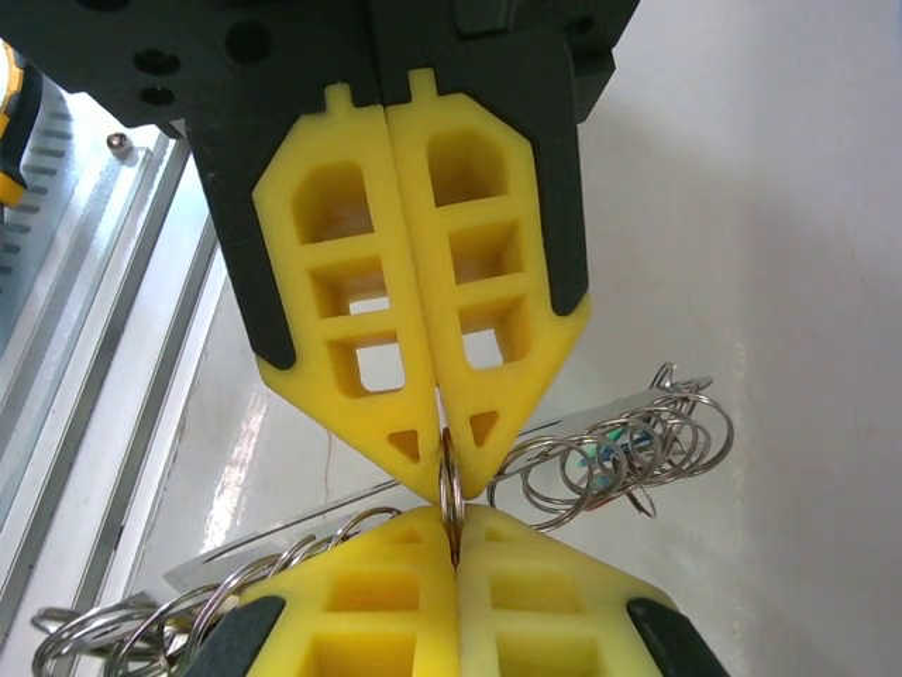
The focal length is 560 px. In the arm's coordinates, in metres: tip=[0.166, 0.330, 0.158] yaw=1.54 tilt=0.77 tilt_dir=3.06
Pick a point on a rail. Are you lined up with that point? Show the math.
Rail: at (85, 353)
Where the gripper would land, going straight down: (435, 522)
Offset right in the picture: about -0.160 m
Offset up in the picture: about 0.070 m
Picture right, in the arm's axes = (cos(yaw), sin(yaw)) = (cos(1.54), sin(1.54)) = (0.031, 1.000)
Picture up, in the arm's axes = (-sin(yaw), cos(yaw)) = (-1.000, 0.031)
Move = offset right * picture right + offset up * picture up = -0.160 * (0.031, 1.000) + 0.070 * (-1.000, 0.031) = (-0.075, -0.158) m
Target = tip + move = (0.166, 0.330) + (-0.075, -0.158) = (0.091, 0.172) m
Distance to move = sqrt((-0.075)^2 + (-0.158)^2) = 0.175 m
Lined up (within 0.02 m)? 0.175 >= 0.02, so no
